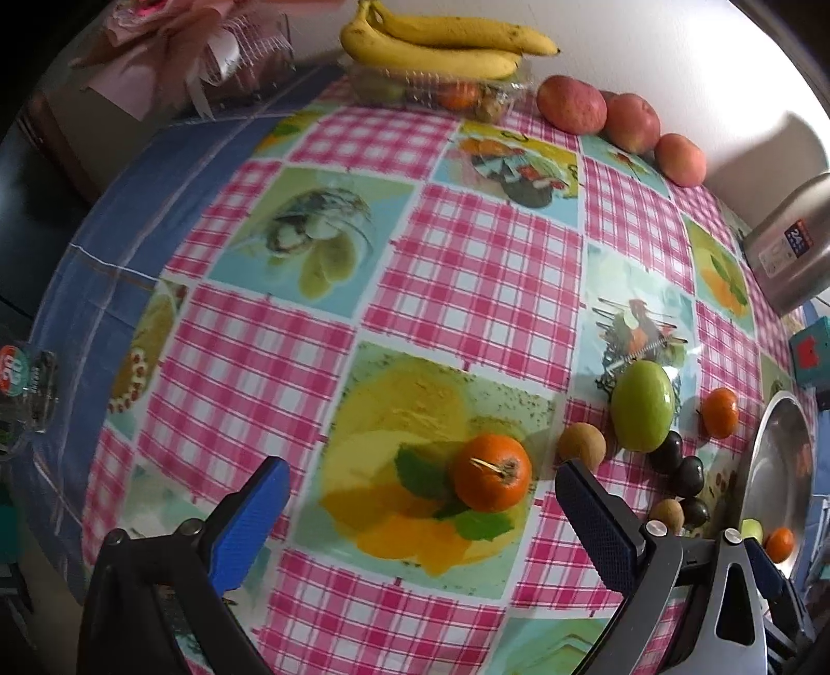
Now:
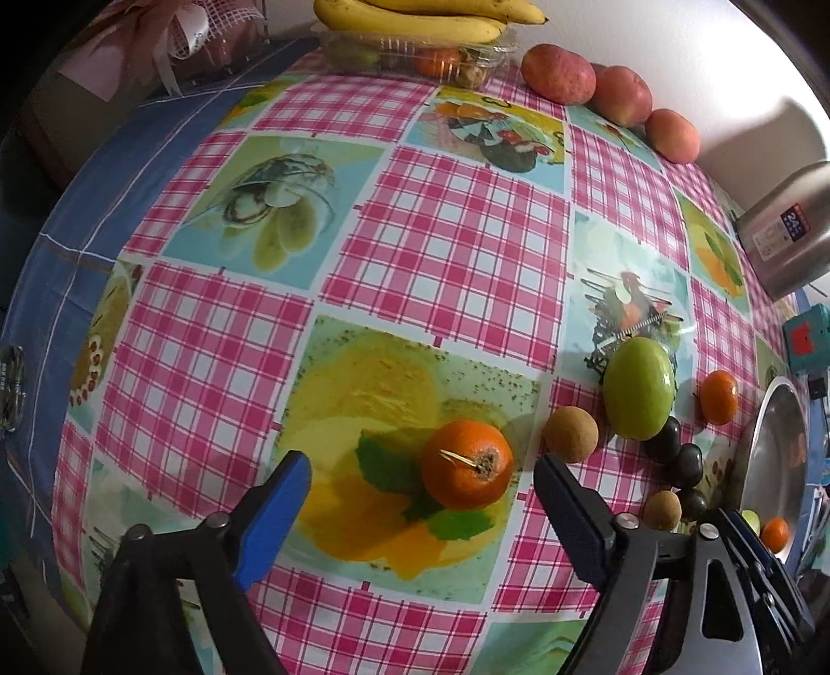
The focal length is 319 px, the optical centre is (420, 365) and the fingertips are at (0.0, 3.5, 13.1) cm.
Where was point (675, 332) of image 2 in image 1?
[679, 353]
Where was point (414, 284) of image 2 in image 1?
[445, 315]
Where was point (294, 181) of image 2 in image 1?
[333, 215]
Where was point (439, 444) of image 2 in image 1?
[468, 454]
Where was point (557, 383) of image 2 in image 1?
[571, 403]
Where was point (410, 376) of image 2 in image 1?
[442, 396]
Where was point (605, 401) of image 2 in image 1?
[612, 418]
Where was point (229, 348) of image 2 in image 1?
[277, 368]
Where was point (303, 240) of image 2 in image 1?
[344, 272]
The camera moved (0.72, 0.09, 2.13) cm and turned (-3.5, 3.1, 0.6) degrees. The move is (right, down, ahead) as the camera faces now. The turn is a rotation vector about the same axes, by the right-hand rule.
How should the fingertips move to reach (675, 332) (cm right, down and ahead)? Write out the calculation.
Same point in image 1: (679, 353)
Lens distortion: too large to triangulate
Depth by eye ≈ 16.7 cm
Right of the camera ≈ 17.5 cm
Down from the camera ≈ -2.3 cm
Offset = (right, down, depth) - fingertips = (17.5, -2.3, 16.7) - (0.0, 3.5, 13.1) = (17.5, -5.8, 3.6) cm
Would the fingertips close on that exact spot? no
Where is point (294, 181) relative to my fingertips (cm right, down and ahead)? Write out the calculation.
Same point in image 1: (333, 215)
Lens distortion: too large to triangulate
Depth by eye ≈ 16.2 cm
Right of the camera ≈ -7.8 cm
Down from the camera ≈ -11.3 cm
Offset = (right, down, depth) - fingertips = (-7.8, -11.3, 16.2) - (0.0, 3.5, 13.1) = (-7.8, -14.8, 3.1) cm
Would the fingertips close on that exact spot? no
